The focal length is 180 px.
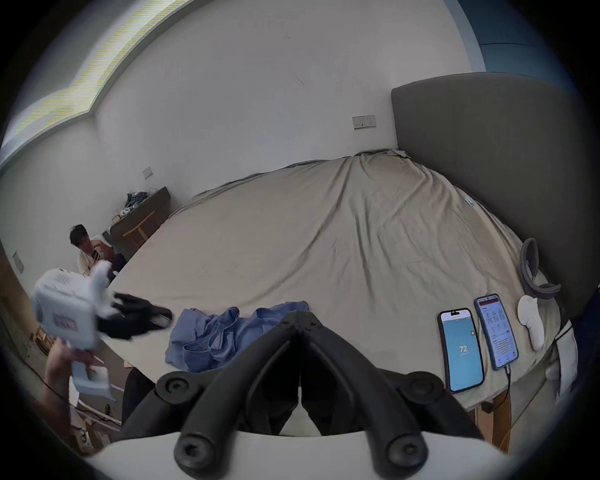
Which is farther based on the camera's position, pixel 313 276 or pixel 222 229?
pixel 222 229

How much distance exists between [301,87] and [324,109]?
0.247 meters

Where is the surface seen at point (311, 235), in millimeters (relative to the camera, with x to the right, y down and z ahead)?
(37, -15, 561)

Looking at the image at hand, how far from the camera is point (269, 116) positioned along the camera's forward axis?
1.131 m

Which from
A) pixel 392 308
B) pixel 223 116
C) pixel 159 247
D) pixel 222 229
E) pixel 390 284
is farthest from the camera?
pixel 223 116

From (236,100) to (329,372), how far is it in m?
1.591

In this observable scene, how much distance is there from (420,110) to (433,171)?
35.6cm

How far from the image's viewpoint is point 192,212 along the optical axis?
1.168 meters

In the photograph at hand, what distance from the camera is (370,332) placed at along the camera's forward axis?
0.284 metres

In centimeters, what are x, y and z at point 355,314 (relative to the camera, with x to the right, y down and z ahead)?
(11.0, 14.6, 32.1)

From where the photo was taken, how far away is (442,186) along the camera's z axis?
60.1 cm

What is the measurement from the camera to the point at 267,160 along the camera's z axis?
1362mm

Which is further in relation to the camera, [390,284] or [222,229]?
[222,229]

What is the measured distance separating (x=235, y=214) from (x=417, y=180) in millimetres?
917

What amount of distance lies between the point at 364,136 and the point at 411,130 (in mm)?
409

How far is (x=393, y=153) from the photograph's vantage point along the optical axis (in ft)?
3.564

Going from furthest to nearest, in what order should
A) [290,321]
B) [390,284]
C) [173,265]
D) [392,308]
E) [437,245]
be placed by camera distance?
[173,265] > [437,245] > [390,284] > [392,308] > [290,321]

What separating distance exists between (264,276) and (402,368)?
0.386m

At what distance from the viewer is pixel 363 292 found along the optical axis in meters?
0.356

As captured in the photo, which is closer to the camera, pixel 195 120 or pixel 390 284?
pixel 390 284

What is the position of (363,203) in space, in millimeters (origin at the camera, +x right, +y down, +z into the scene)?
(242, -139, 638)

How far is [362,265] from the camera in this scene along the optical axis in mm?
415

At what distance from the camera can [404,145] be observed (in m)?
1.012
